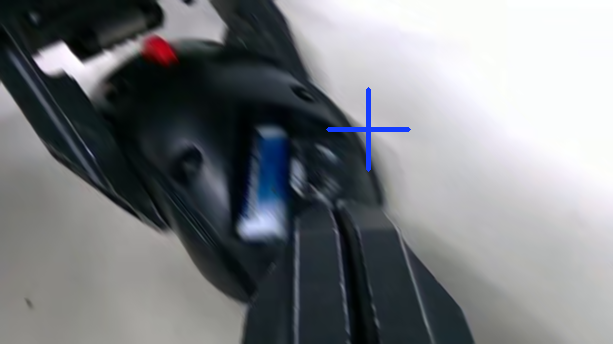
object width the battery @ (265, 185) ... 0.4 inches
